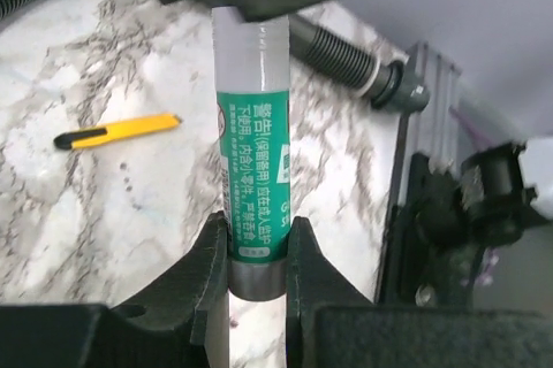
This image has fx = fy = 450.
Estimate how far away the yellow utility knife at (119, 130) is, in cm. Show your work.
Physical size ≈ 10.6 cm
Endpoints: (54, 145), (179, 118)
Apparent size = √((179 - 54)² + (145 - 118)²) = 128 px
Depth = focal length · physical size / apparent size = 450 · 10.6 / 128 = 37.3 cm
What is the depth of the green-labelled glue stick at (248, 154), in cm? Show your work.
Physical size ≈ 1.8 cm
Endpoints: (221, 155), (290, 153)
Apparent size = √((290 - 221)² + (155 - 153)²) = 69 px
Depth = focal length · physical size / apparent size = 450 · 1.8 / 69 = 11.7 cm
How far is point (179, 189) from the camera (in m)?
0.390
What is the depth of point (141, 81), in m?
0.410
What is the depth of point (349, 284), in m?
0.090
